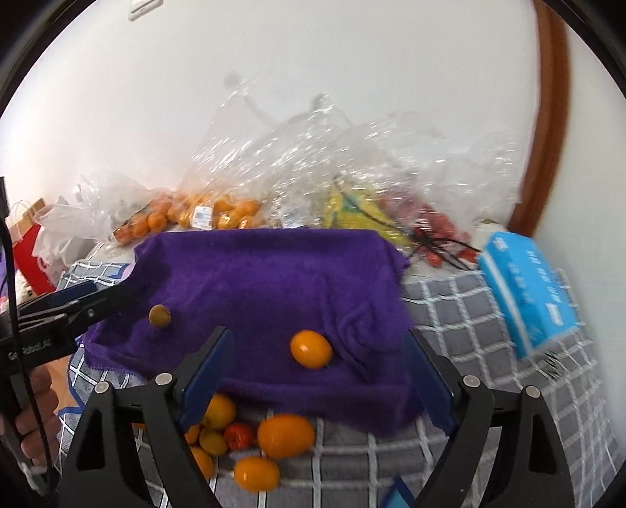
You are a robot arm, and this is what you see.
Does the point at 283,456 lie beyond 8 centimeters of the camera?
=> yes
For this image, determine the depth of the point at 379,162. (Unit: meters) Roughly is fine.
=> 0.28 meters
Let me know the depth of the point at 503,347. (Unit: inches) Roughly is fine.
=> 8 inches
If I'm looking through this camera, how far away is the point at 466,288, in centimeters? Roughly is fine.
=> 26 centimeters
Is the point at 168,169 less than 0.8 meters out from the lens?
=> yes
